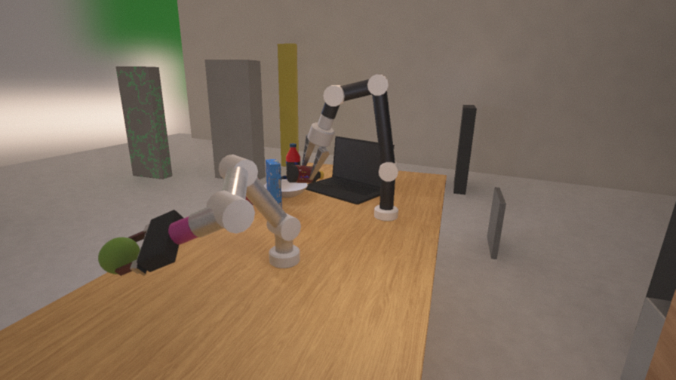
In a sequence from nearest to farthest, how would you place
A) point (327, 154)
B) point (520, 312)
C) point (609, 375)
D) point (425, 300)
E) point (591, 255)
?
point (425, 300), point (327, 154), point (609, 375), point (520, 312), point (591, 255)

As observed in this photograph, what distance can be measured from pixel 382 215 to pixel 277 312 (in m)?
0.58

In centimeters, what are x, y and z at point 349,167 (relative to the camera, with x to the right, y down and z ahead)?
(5.4, -10.3, 165.3)

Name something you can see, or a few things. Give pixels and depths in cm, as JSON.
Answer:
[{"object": "laptop", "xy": [352, 172], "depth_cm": 164.5}, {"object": "bottle", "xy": [302, 174], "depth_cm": 122.5}, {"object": "box", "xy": [274, 179], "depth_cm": 127.8}]

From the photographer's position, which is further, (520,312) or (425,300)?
(520,312)

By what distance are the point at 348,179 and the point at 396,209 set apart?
0.47 m

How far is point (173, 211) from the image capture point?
68.0 cm

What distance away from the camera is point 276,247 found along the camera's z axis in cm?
91.9

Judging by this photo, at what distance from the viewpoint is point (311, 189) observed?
5.035 feet

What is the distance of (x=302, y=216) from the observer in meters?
1.26

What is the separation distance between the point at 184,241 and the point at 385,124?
731mm

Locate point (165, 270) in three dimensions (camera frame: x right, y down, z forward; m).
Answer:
(-0.432, 0.201, 0.895)

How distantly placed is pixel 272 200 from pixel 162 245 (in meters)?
0.29

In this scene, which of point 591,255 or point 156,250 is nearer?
point 156,250

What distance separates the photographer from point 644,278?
2.06 meters

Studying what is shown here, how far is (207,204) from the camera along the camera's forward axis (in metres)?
0.64

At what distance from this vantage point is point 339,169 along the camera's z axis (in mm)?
1696

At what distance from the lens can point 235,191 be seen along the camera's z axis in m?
0.66
